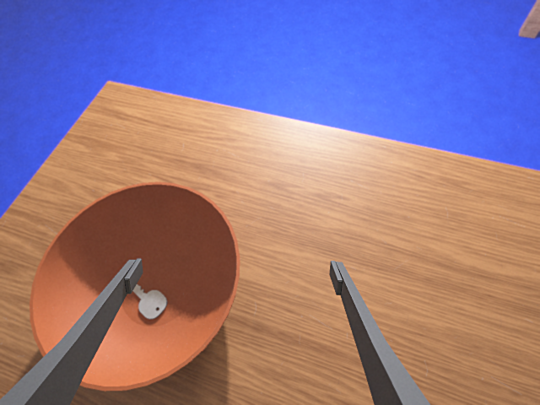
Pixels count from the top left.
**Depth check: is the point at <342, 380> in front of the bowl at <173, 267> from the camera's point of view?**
yep

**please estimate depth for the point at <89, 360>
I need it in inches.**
5.0

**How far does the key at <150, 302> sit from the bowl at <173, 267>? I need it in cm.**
4.3

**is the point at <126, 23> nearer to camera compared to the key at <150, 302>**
nope

